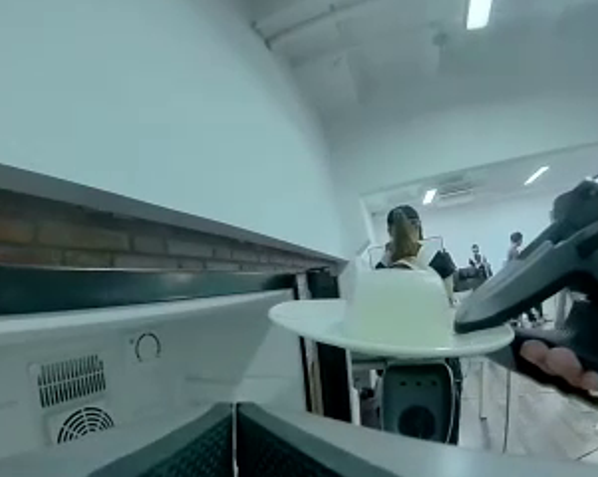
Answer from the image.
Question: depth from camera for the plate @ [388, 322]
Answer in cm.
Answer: 18.1 centimeters.

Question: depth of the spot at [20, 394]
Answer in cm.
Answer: 19.3 centimeters.

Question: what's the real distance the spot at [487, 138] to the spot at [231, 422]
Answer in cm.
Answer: 347.1 centimeters.

